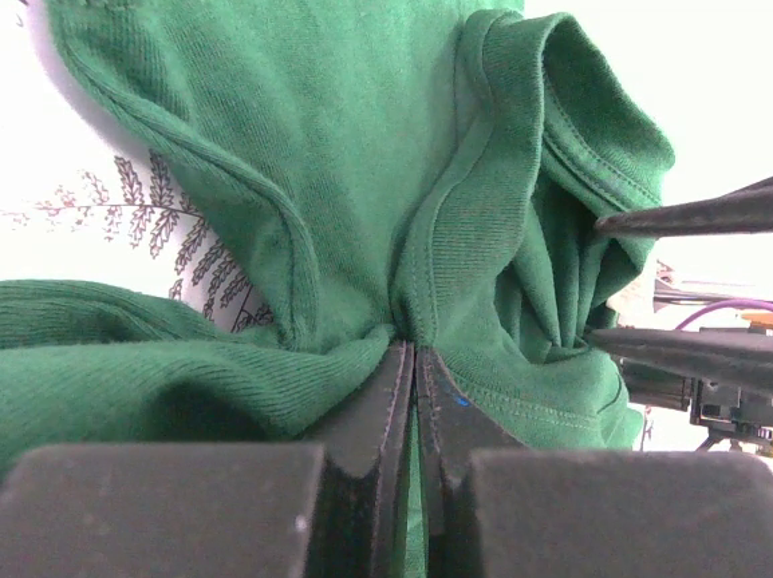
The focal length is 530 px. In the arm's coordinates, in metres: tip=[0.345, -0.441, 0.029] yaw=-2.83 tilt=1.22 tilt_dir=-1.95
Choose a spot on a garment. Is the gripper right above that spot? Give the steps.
Garment: at (403, 151)
Spot straight below the gripper: (413, 354)
Gap right in the image: about 0.004 m
Gap up in the image: about 0.058 m
Image right, in the arm's axes = (cos(yaw), sin(yaw)) = (cos(-2.83), sin(-2.83)) = (-0.952, -0.307)
Image up, in the arm's axes = (-sin(yaw), cos(yaw)) = (0.307, -0.952)
Move = gap right * image right + gap up * image up = 0.004 * (-0.952, -0.307) + 0.058 * (0.307, -0.952) = (0.014, -0.056) m
New position = tip + move = (0.345, -0.441) + (0.014, -0.056) = (0.359, -0.497) m
Length of the move = sqrt(0.014^2 + (-0.056)^2) = 0.058 m
Lined up (within 0.02 m)? 0.058 >= 0.02, so no
